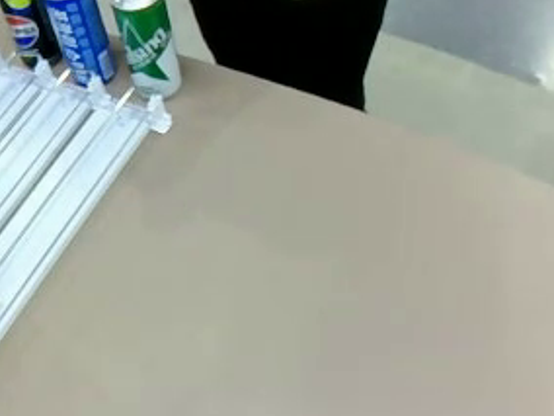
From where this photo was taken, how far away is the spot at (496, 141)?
184.3 cm
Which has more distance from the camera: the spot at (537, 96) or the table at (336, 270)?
The spot at (537, 96)
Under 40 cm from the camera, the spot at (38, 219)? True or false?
False
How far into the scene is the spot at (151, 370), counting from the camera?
57.0 cm
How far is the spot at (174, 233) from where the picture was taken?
64.2 cm
